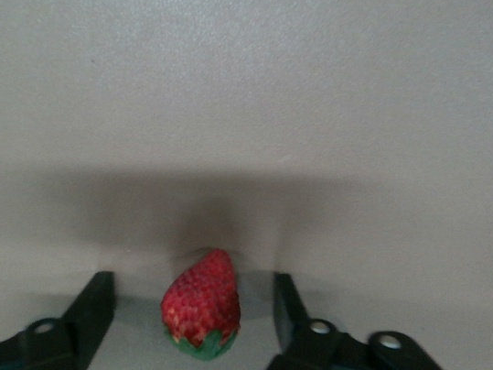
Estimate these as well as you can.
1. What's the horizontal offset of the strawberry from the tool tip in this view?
Right by 0.5 cm
